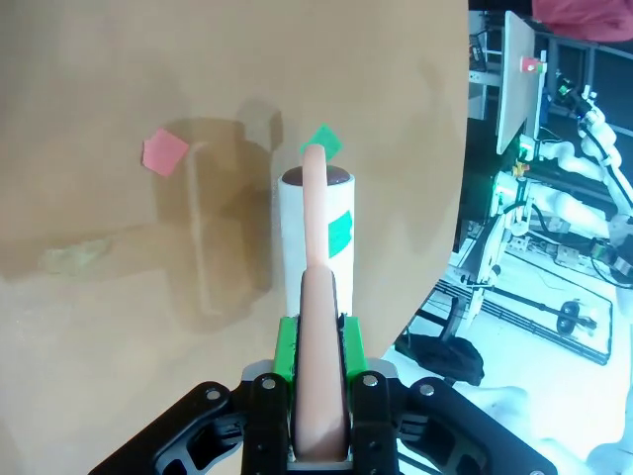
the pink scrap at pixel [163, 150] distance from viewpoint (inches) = 7
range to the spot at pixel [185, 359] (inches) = 9
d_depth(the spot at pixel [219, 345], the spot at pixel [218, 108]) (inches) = 2
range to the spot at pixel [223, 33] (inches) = 7
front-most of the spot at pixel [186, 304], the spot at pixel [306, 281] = spot at pixel [306, 281]
